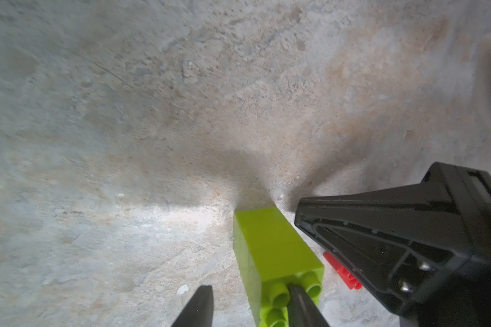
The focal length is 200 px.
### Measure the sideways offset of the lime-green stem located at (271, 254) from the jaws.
0.009 meters to the right to line up with the lime-green stem located at (271, 254).

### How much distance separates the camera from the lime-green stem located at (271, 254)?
I'd estimate 0.096 meters.

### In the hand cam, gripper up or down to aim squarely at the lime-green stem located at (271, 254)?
Camera frame says up.

